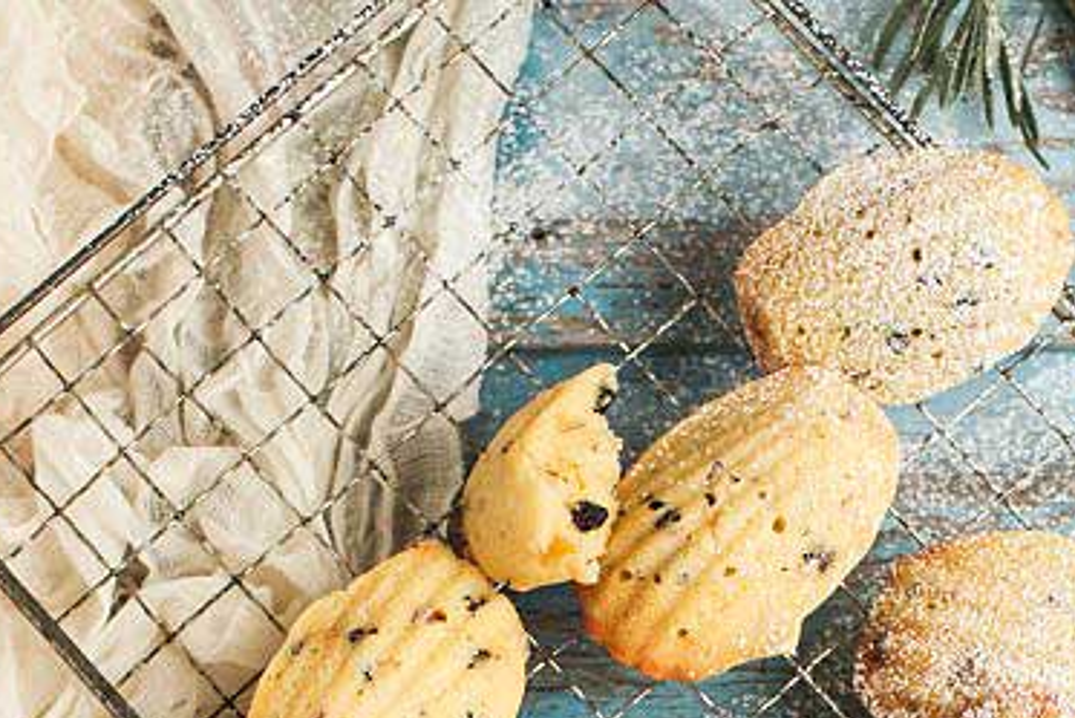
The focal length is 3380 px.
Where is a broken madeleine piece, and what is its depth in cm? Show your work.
Location: (546, 488)
Edges: (511, 586), (595, 364)
Apparent size = √((595 - 511)² + (586 - 364)²) = 237 px
Actual size ≈ 5.0 cm
Distance = focal length · actual size / apparent size = 3380 · 5.0 / 237 = 71.3 cm
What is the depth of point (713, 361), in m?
0.787
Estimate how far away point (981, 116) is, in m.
0.797
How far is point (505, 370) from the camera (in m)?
0.787
